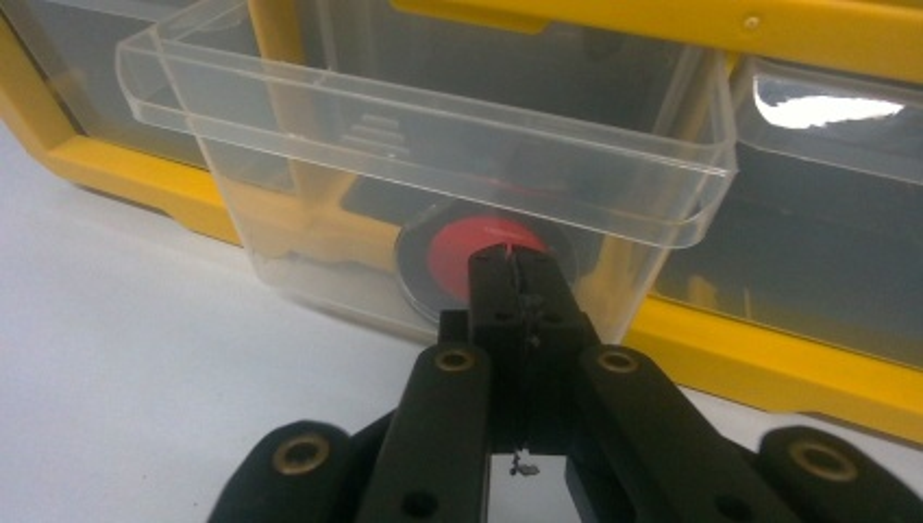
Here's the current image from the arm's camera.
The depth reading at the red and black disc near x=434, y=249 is 13.6 centimetres.
